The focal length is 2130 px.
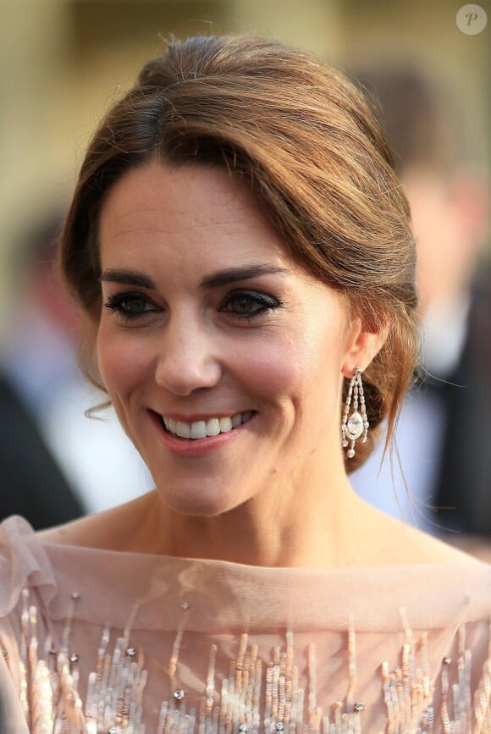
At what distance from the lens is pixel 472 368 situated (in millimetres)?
7324

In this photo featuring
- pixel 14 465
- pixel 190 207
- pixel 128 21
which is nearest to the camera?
pixel 190 207

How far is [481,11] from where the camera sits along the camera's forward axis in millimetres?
6410

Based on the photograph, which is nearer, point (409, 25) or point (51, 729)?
point (51, 729)

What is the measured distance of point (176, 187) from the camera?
4.14m

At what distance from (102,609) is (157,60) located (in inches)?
47.6

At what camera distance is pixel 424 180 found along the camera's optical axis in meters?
6.57

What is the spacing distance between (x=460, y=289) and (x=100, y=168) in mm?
2780

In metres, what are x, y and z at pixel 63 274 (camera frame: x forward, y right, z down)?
(5.02, -0.43, -0.22)

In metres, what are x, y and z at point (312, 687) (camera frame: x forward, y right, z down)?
(4.44, 0.14, 0.67)

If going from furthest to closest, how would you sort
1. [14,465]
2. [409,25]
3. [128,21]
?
[128,21], [409,25], [14,465]

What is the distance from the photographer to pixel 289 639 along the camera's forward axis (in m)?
4.52

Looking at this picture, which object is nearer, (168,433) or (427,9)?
(168,433)

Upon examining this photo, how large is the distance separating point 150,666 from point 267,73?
1.28 meters

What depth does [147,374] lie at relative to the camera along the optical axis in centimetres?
417

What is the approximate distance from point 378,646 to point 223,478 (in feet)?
2.04

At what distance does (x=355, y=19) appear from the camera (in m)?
9.07

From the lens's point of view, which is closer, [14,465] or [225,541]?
[225,541]

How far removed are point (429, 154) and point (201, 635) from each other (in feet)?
8.13

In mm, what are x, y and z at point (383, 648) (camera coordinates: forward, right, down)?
(4527, 295, 598)

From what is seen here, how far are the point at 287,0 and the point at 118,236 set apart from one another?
6.80m

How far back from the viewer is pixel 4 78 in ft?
39.5

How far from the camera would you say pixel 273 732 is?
14.3ft
